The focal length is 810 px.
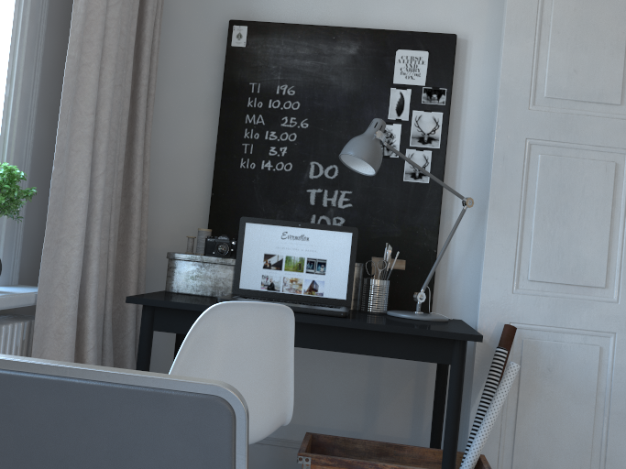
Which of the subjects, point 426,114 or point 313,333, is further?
point 426,114

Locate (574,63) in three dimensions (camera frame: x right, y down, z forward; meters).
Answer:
(1.02, -0.67, 3.21)

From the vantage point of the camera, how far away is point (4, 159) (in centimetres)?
262

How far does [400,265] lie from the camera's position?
3190mm

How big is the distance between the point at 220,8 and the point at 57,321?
1564mm

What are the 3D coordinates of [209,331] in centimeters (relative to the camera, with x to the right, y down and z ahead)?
(-27, 25, 209)

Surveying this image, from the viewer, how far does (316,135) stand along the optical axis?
3.36 m

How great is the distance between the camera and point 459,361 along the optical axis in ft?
8.59

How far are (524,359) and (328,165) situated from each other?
109cm

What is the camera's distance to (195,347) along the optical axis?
209 centimetres

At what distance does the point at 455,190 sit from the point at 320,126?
2.02ft

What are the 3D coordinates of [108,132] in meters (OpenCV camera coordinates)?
(-0.71, -0.35, 2.77)

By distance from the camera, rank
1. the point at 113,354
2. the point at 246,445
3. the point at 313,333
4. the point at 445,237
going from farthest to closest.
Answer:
the point at 445,237 > the point at 113,354 > the point at 313,333 > the point at 246,445

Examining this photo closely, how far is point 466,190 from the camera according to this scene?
3363 mm

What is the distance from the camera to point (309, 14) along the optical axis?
3.44m

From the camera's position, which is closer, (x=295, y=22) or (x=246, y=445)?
(x=246, y=445)

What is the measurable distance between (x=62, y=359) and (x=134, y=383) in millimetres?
1780

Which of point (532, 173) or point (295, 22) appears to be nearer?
point (532, 173)

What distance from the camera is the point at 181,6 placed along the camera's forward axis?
11.4ft

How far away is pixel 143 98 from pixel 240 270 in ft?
2.58

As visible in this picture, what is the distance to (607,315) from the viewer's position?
3.21 metres

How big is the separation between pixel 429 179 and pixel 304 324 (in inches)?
38.1

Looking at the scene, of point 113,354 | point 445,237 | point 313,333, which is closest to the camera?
point 313,333
